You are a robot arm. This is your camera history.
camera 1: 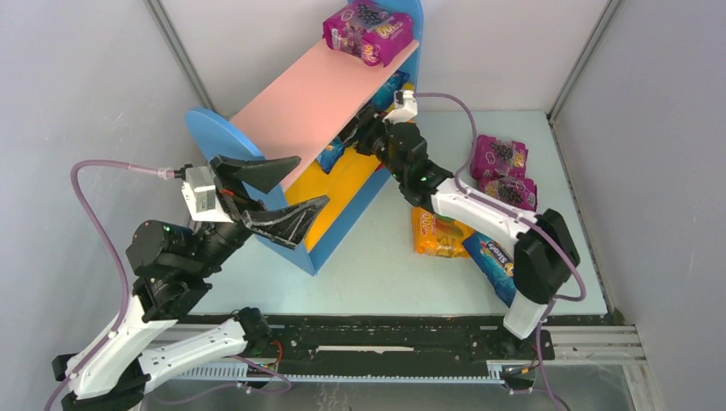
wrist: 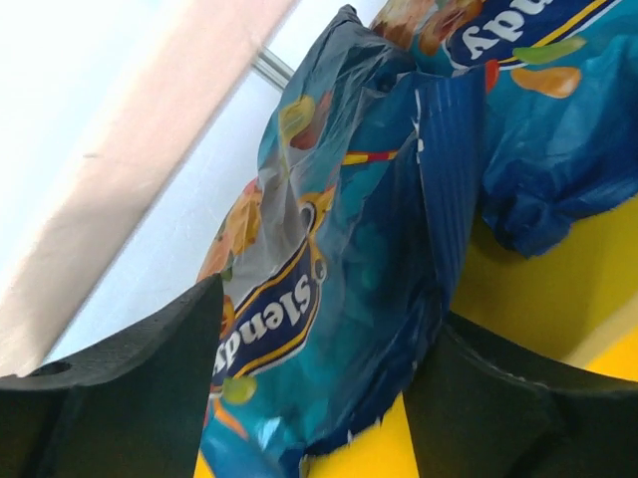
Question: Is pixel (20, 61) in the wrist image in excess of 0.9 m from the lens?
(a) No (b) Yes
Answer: (a)

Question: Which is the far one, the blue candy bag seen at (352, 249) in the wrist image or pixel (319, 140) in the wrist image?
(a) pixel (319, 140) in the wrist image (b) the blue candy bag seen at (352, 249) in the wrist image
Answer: (a)

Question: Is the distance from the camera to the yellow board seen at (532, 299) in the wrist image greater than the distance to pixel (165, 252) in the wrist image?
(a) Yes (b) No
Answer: (b)

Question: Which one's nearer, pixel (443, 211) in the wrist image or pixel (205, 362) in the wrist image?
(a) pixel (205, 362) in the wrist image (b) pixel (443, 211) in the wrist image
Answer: (b)

